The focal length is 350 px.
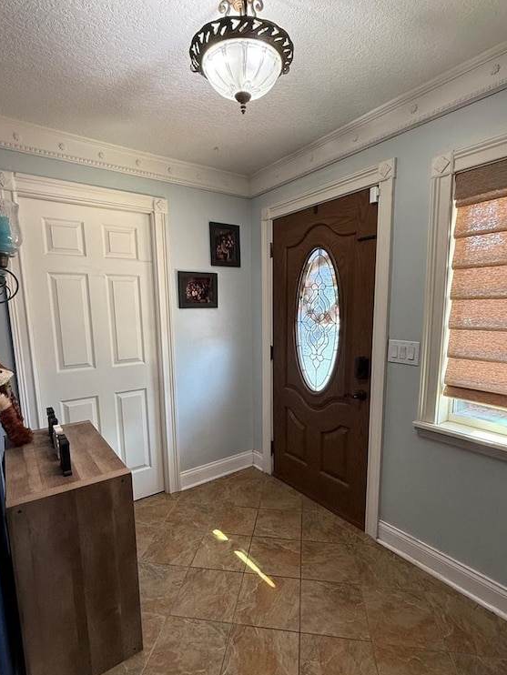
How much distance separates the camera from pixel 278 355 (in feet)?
8.83

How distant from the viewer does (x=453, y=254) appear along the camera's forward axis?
1677 millimetres

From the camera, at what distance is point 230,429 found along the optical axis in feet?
9.51

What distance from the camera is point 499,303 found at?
1523mm

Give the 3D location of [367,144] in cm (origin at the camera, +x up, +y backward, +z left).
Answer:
(105, -197, -62)

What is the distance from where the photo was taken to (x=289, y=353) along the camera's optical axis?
2.57 m

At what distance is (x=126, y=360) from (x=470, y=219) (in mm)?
2146

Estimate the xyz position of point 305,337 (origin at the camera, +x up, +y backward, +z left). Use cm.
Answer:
(-1, -246, -37)

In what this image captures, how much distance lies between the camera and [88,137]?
2124mm

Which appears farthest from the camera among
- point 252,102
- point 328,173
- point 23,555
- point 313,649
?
point 328,173

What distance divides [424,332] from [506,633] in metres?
1.35

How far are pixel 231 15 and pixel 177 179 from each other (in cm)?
131

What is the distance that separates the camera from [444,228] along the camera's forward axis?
167 centimetres

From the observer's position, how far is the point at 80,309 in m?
2.22

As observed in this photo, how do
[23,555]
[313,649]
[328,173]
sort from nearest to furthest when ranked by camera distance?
[23,555]
[313,649]
[328,173]

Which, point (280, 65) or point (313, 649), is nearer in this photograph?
point (280, 65)

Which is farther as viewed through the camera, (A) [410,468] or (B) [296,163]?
(B) [296,163]

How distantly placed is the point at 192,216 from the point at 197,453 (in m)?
1.82

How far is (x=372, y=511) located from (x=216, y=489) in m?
1.18

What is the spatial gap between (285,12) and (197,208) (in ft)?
4.79

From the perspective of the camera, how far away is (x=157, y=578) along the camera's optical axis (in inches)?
69.2

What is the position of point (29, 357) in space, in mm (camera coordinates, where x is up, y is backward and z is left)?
(-120, -2028, 1314)

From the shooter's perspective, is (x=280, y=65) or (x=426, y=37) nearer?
(x=280, y=65)
